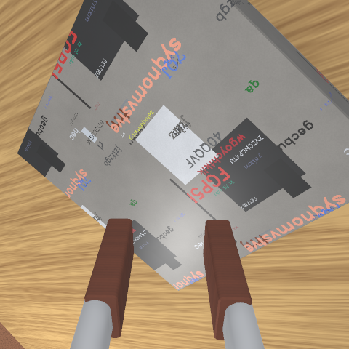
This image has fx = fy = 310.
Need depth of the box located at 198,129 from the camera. It's about 20.5 cm away.
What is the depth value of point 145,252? It's about 29.2 cm away.
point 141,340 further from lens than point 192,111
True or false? True
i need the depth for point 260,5 Somewhere near 18.8 cm.
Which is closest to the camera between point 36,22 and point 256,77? Point 256,77 is closest.
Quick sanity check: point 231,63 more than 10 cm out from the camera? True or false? True
